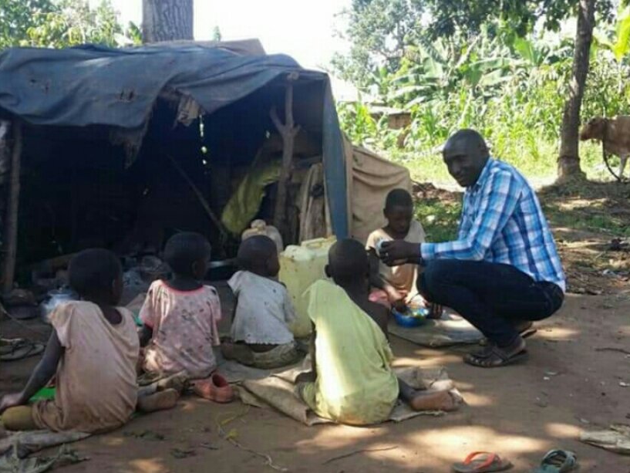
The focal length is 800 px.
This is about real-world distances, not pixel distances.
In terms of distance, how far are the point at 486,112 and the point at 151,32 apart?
10348 mm

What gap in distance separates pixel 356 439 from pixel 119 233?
5.11 meters

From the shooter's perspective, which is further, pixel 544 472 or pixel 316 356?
pixel 316 356

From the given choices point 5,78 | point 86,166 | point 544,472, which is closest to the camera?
point 544,472

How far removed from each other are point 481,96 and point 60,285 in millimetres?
14027

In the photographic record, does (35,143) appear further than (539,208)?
Yes

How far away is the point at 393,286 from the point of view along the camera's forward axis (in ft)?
18.5

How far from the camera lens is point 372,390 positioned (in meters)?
3.61

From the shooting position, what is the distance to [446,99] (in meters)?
19.0

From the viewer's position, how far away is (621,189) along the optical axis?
12.2m

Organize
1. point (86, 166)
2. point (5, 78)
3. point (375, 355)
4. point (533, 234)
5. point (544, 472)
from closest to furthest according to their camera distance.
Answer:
point (544, 472), point (375, 355), point (533, 234), point (5, 78), point (86, 166)

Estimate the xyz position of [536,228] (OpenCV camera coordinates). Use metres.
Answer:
(1.21, -0.05, 4.43)

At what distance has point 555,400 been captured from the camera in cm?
404

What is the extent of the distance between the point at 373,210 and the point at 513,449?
10.7 ft

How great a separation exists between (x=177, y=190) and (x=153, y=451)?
494 cm

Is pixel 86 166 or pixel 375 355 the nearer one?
pixel 375 355

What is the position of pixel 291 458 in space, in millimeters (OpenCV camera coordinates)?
(-99, 916, 3315)

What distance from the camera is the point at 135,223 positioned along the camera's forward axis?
815 centimetres

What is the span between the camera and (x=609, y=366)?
467 cm

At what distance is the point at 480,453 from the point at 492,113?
14.7 m

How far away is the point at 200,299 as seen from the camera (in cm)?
416

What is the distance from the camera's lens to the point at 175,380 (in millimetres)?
4057

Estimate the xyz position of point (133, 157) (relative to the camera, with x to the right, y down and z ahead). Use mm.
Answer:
(-1314, -570, 5795)
